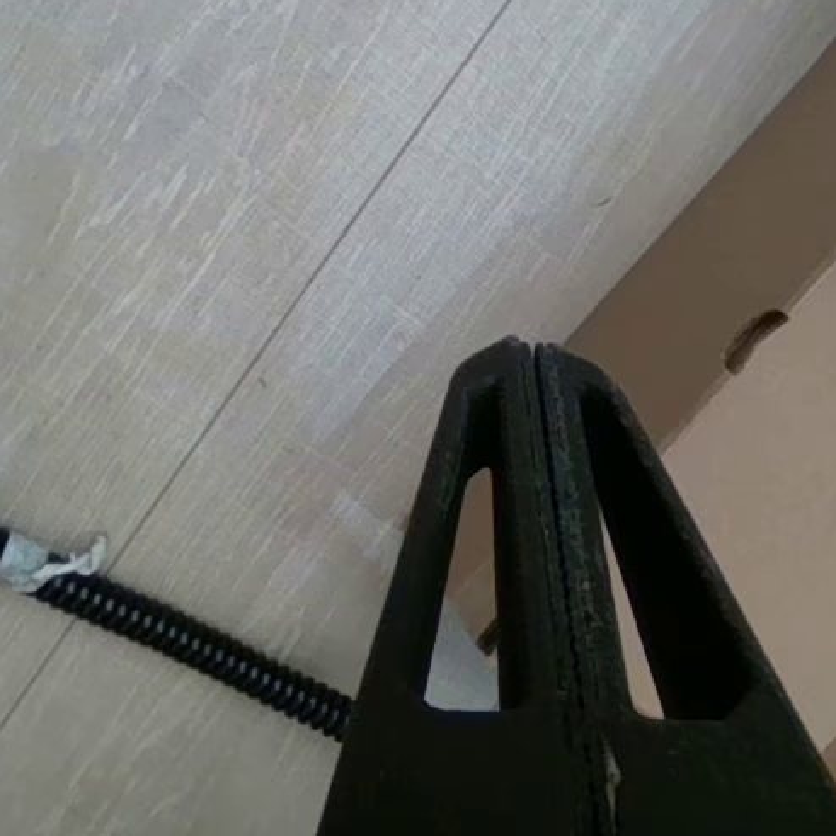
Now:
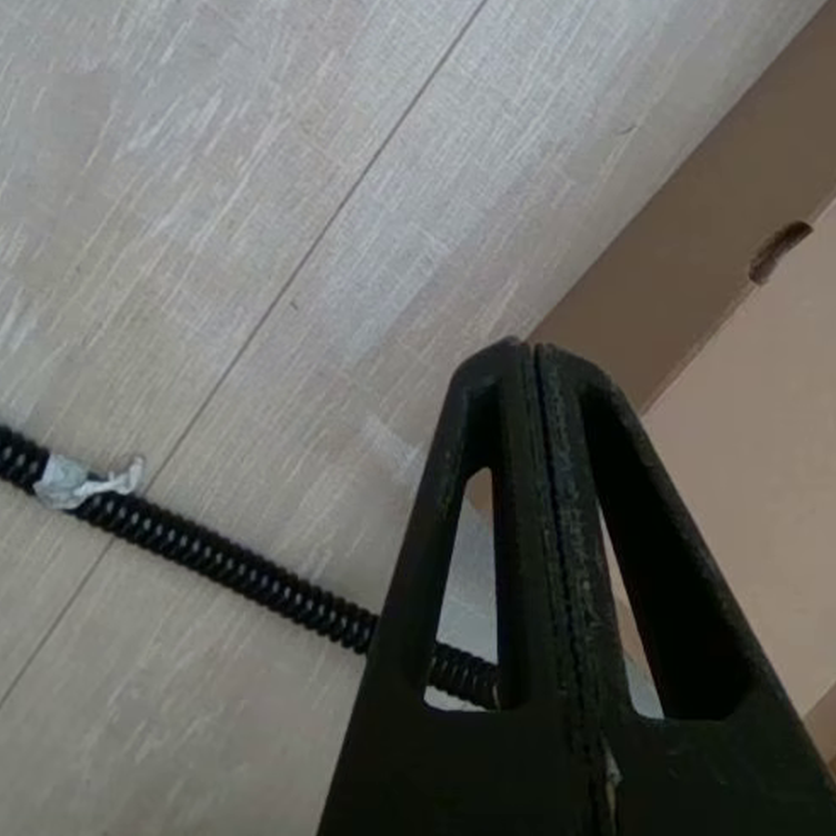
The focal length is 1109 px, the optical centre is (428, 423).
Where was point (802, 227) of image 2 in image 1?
[778, 315]
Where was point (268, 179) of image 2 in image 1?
[235, 255]
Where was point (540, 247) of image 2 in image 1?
[515, 320]
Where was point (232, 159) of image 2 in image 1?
[198, 234]
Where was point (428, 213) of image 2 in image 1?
[400, 287]
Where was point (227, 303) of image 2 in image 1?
[193, 379]
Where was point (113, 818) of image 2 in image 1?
out of view
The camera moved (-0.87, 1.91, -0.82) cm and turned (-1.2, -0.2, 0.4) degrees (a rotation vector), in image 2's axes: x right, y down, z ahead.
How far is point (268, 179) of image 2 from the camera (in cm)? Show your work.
In image 1: (235, 255)
Lens distortion: small
Corrected for the turn = (235, 255) rotated by (1.2, 0.2, -0.4) degrees = (237, 233)
Disparity in y = 233 − 179 = 54 px
Pixels from centre = 233 − 423 = -190 px
Depth = (focal length × move down − pixels from centre × move ahead) / disparity = (1109 × 1.91 − (-190) × (-0.82)) / 54 = (2118.19 − 155.8) / 54 = 1962.39 / 54 = 36.3 cm
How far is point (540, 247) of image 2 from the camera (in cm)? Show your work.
In image 1: (515, 320)
Lens distortion: small
Corrected for the turn = (515, 320) rotated by (1.2, 0.2, -0.4) degrees = (518, 296)
Disparity in y = 296 − 247 = 49 px
Pixels from centre = 296 − 423 = -127 px
Depth = (focal length × move down − pixels from centre × move ahead) / disparity = (1109 × 1.91 − (-127) × (-0.82)) / 49 = (2118.19 − 104.14) / 49 = 2014.05 / 49 = 41.1 cm
